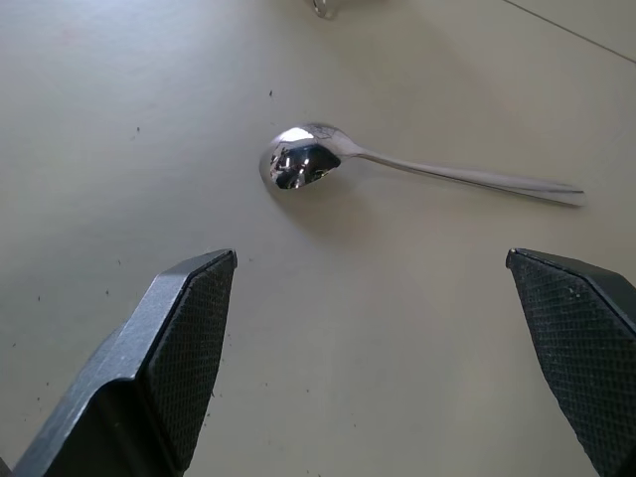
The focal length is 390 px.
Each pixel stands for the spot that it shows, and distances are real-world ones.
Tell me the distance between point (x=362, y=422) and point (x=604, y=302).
Looks like 0.099 m.
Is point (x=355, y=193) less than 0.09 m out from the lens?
Nope
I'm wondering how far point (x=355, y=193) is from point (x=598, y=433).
0.147 m
